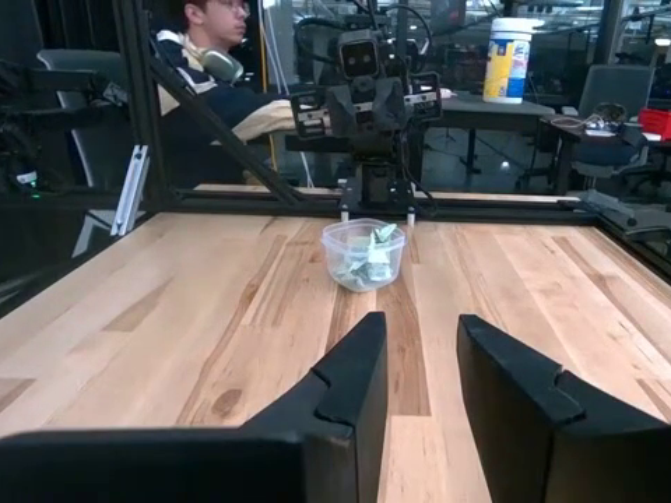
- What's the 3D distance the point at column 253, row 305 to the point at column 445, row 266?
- 245 millimetres
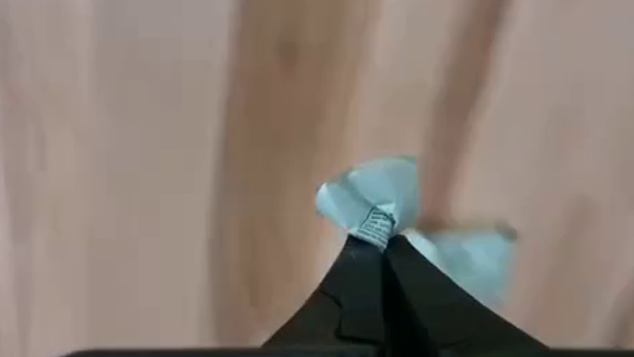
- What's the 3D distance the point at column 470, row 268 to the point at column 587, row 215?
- 51 millimetres
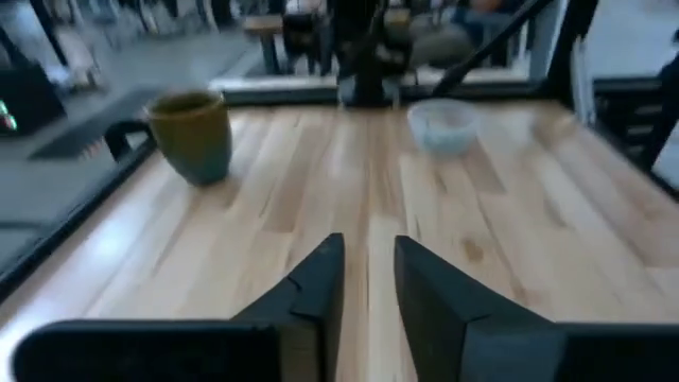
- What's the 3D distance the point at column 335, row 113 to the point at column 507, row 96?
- 340 millimetres
